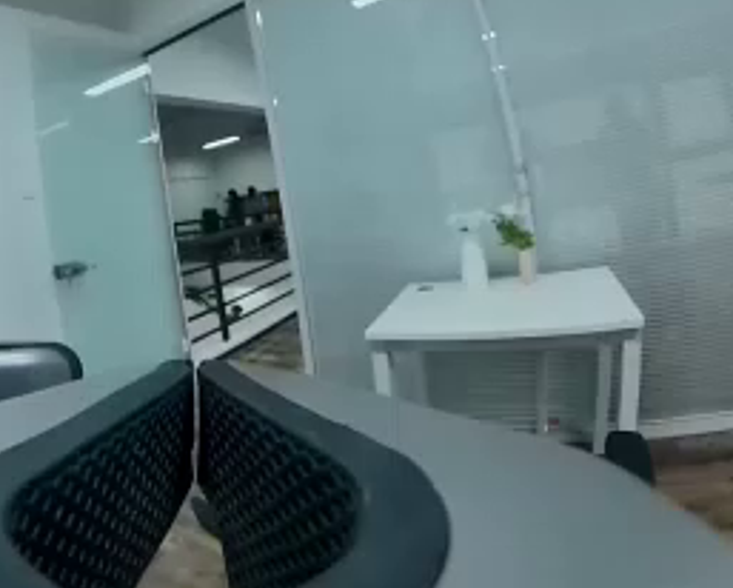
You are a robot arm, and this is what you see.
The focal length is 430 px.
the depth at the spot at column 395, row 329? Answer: approximately 1.43 m
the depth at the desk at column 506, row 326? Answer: approximately 1.33 m
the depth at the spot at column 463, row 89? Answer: approximately 1.66 m
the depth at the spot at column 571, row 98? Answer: approximately 1.55 m
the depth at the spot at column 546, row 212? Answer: approximately 1.72 m
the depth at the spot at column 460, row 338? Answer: approximately 1.34 m
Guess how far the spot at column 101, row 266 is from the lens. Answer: approximately 1.91 m
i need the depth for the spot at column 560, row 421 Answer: approximately 1.95 m
